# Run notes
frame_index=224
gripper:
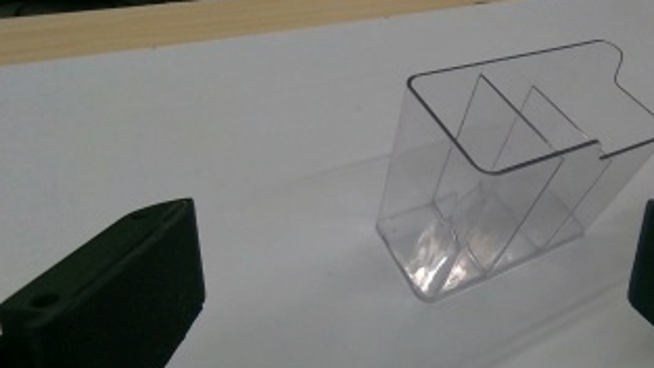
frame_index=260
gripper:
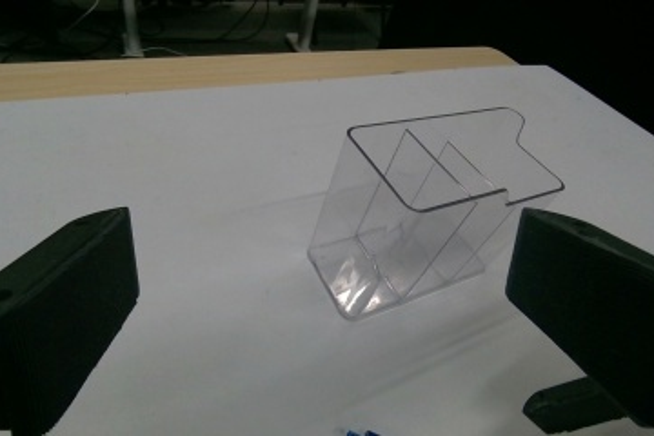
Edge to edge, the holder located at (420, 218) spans 5.9 inches.
